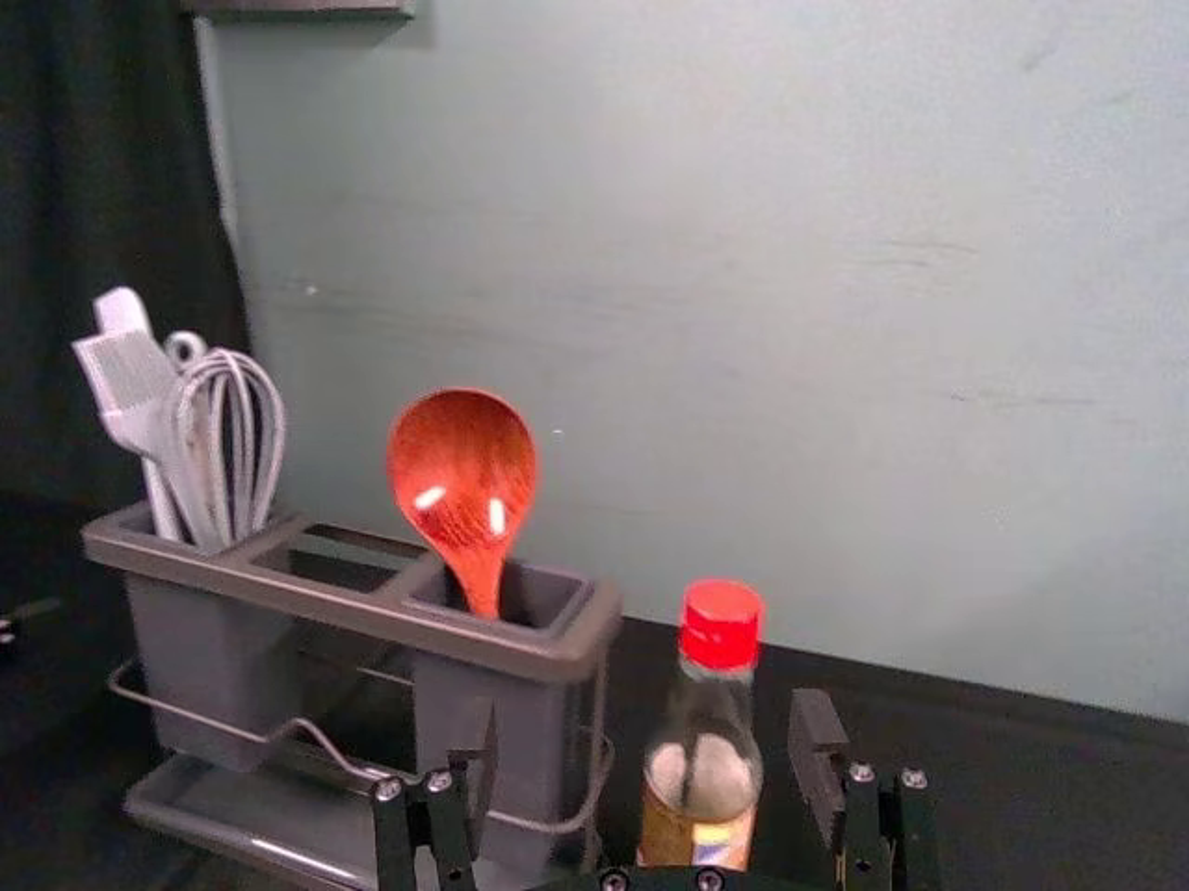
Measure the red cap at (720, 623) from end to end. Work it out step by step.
Physical span: about 3.5 cm
Endpoints: (715, 669), (726, 579)
Span in the image = sqrt((726 - 715)^2 + (669 - 579)^2) = 91 px
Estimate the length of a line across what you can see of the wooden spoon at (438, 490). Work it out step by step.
Physical span: about 5.7 cm
Endpoints: (389, 475), (523, 517)
Span in the image = sqrt((523 - 389)^2 + (517 - 475)^2) = 140 px
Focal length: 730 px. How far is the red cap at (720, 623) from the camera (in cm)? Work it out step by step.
Distance = focal length * physical span / span in the image = 730 * 3.5 / 91 = 28.1 cm
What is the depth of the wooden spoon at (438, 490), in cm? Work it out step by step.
Distance = focal length * physical span / span in the image = 730 * 5.7 / 140 = 29.7 cm
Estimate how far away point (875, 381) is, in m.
0.763
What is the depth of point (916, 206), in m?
0.702
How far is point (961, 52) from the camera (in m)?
0.655
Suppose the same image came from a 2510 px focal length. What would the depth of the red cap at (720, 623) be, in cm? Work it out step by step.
Distance = focal length * physical span / span in the image = 2510 * 3.5 / 91 = 96.5 cm
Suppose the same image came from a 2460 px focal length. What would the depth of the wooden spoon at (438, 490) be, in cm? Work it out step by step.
Distance = focal length * physical span / span in the image = 2460 * 5.7 / 140 = 100.2 cm
